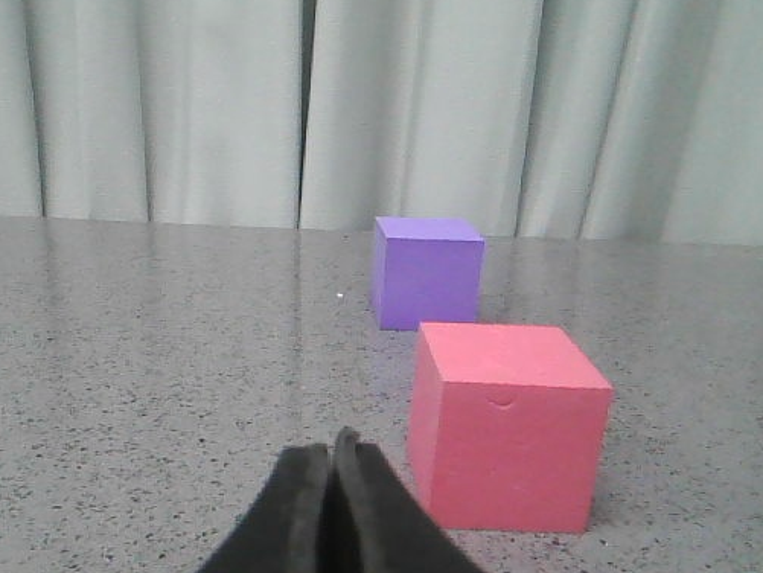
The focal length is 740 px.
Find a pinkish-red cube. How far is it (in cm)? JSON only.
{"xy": [507, 416], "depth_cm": 26.2}
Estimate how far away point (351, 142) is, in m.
0.69
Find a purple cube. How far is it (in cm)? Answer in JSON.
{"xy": [427, 256], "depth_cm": 45.5}
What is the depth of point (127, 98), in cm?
66.9
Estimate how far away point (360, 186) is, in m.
0.72
